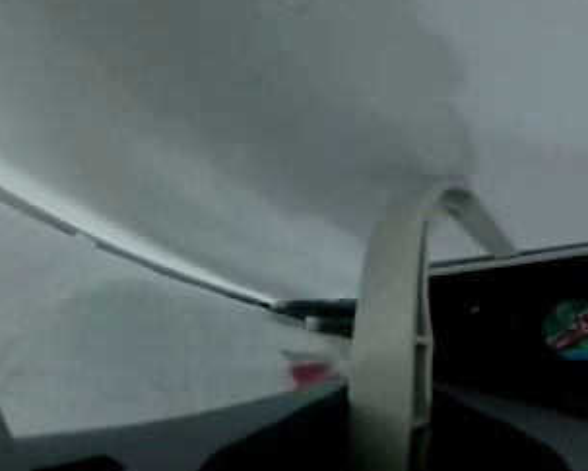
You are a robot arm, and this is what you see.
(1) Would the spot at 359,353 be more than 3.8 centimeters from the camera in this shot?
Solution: yep
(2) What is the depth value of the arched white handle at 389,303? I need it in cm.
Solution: 8.3
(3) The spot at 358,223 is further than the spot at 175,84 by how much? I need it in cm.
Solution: 6.3
